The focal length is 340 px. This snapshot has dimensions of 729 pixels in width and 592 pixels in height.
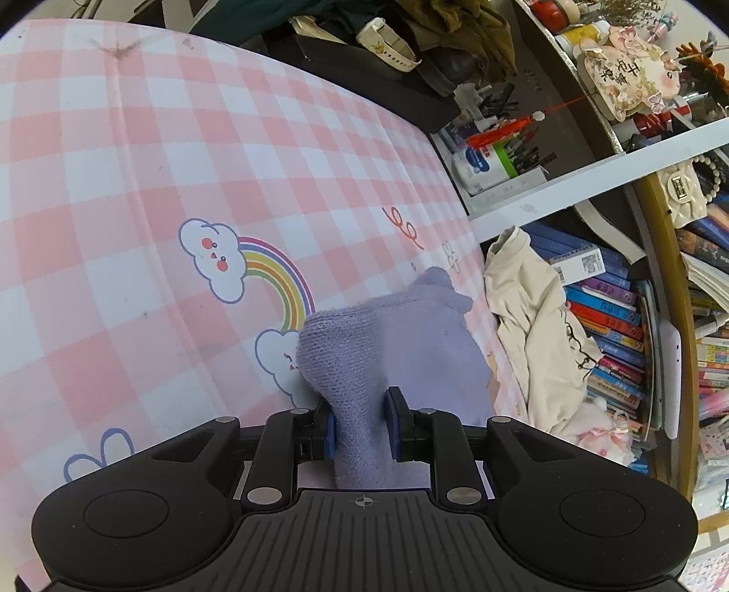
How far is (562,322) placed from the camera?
475 mm

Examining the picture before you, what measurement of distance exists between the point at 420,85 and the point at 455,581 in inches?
19.56

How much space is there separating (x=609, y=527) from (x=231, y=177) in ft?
0.637

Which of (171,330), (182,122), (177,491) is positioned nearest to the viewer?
(177,491)

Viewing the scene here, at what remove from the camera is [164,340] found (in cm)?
10.8

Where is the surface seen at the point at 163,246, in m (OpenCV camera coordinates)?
(-0.080, -0.027, 0.116)

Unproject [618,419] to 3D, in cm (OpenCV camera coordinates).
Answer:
(44.3, 18.4, 45.5)

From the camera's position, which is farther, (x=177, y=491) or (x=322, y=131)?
(x=322, y=131)

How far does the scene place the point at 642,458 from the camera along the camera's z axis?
0.523 metres

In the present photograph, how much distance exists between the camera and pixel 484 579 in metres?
0.038

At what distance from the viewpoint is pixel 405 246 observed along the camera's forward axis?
28.7 cm

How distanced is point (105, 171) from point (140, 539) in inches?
5.18

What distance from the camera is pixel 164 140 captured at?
4.91 inches

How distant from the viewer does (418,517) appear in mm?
54

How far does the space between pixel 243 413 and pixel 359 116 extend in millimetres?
303

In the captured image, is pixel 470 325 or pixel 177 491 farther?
pixel 470 325

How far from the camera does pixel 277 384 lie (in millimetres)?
143

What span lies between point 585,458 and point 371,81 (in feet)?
1.308

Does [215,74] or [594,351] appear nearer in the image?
[215,74]

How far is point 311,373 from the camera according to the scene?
12.4cm

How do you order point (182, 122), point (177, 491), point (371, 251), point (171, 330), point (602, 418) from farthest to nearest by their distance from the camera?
1. point (602, 418)
2. point (371, 251)
3. point (182, 122)
4. point (171, 330)
5. point (177, 491)

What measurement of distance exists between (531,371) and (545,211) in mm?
240

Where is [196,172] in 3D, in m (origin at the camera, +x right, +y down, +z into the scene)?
(-0.081, -0.067, 0.137)
